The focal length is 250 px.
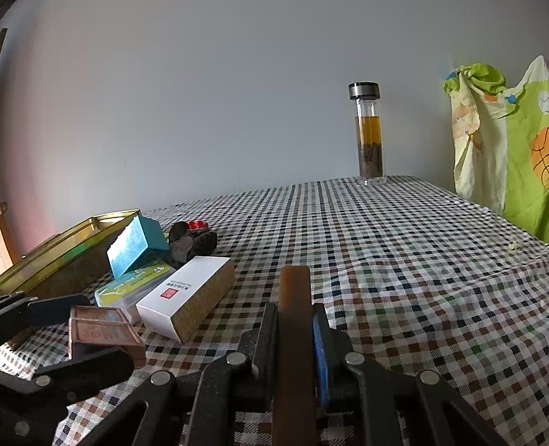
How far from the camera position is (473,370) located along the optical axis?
80 mm

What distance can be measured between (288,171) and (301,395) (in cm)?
51.1

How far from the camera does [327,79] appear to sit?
1.568ft

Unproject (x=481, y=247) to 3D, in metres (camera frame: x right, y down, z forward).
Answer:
(0.211, 0.019, 0.187)

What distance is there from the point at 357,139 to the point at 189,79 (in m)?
0.417

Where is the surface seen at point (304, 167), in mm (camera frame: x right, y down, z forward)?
(67, -126, 549)

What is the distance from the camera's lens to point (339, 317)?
143mm

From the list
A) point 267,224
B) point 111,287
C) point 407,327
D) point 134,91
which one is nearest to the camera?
point 407,327

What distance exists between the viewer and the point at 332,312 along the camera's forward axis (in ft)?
0.487

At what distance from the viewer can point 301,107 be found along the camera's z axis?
0.505m

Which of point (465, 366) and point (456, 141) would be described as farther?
point (456, 141)

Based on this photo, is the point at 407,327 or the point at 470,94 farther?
the point at 470,94

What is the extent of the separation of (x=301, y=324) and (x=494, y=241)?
0.817ft

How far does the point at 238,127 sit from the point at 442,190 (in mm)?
446

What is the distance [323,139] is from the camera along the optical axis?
0.526m

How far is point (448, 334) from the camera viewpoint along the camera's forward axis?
0.109 meters

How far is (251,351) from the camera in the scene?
80 millimetres

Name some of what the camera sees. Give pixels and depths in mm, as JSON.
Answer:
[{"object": "white box", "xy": [186, 295], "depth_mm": 155}, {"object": "brown bar", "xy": [295, 356], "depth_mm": 89}]
